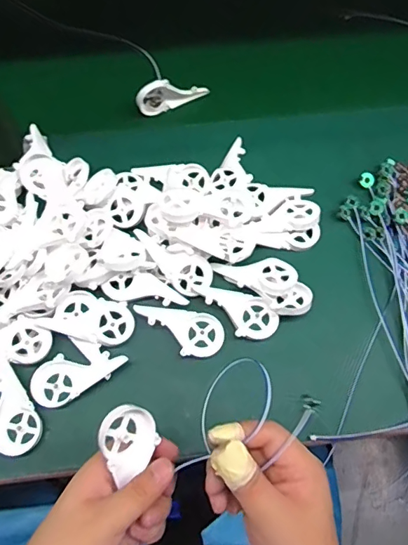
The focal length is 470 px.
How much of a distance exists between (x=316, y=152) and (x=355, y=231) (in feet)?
0.38

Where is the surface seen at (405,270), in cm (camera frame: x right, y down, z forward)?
(22.1, -0.3, 51.7)

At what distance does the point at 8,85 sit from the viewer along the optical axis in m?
0.59

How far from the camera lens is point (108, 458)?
13.87 inches

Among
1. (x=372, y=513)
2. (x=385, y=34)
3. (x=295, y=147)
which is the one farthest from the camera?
(x=372, y=513)

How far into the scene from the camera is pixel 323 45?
0.63 metres

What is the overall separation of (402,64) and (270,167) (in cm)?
24.6

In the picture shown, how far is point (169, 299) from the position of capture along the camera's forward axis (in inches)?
19.53

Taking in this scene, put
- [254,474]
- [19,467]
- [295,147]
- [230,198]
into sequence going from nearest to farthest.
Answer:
[254,474] → [19,467] → [230,198] → [295,147]

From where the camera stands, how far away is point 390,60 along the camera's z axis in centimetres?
62.9

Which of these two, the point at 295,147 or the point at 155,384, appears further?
the point at 295,147

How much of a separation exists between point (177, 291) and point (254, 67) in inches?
12.90

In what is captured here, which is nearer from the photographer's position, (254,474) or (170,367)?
(254,474)

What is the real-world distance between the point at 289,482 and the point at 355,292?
0.26m

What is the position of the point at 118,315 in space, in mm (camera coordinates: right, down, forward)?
(-87, 44, 480)

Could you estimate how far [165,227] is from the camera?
0.50 m

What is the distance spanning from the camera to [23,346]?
0.46 metres

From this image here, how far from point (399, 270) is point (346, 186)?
0.384 ft

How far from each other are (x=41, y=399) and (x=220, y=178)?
306 mm

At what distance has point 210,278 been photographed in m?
0.50

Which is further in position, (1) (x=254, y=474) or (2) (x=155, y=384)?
(2) (x=155, y=384)

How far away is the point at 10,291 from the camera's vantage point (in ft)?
1.58

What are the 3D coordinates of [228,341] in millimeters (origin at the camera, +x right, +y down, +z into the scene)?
(26, 71, 483)
